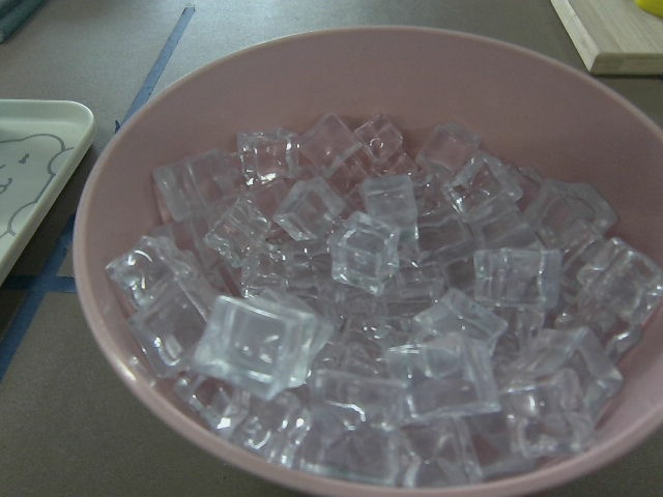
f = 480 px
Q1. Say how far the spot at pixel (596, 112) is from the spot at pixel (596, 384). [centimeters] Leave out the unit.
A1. 10.7

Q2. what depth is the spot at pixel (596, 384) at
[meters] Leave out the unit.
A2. 0.143

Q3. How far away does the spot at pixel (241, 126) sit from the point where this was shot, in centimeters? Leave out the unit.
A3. 22.7

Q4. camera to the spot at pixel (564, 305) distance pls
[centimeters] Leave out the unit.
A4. 17.6

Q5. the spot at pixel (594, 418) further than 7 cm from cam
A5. Yes.

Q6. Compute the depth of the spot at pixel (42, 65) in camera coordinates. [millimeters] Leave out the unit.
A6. 398

